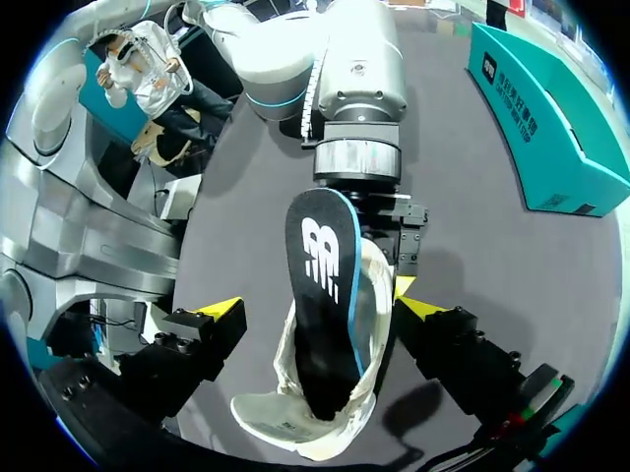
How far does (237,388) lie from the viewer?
0.240 meters

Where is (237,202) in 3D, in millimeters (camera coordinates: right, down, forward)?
(-145, -43, 351)

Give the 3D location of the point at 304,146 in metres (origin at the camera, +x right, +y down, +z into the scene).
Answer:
(-0.016, -0.088, 0.216)

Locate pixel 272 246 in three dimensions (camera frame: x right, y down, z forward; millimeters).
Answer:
(-69, 29, 300)

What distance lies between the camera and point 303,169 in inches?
12.86

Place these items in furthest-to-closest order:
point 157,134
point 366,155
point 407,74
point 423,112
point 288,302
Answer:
1. point 157,134
2. point 407,74
3. point 423,112
4. point 288,302
5. point 366,155

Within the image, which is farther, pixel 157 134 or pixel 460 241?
pixel 157 134

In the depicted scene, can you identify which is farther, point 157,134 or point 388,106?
point 157,134

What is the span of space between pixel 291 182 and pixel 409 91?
0.953 ft

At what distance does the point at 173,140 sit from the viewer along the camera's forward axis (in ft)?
4.744

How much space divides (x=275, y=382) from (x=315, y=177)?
27.6 centimetres

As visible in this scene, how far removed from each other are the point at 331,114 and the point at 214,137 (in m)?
1.392

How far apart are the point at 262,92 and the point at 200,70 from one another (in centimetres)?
170.8

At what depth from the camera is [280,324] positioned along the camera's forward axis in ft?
0.848

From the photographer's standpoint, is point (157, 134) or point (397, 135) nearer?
point (397, 135)

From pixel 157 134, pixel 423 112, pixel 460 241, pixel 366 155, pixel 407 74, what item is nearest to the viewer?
pixel 366 155

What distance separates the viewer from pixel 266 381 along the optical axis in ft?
0.769

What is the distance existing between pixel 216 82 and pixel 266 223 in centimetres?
185.2

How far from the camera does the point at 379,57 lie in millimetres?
146

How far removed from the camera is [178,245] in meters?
0.669

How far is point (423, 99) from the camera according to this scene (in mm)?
301

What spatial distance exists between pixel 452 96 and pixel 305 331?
17.73 inches

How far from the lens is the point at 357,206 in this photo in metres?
0.186
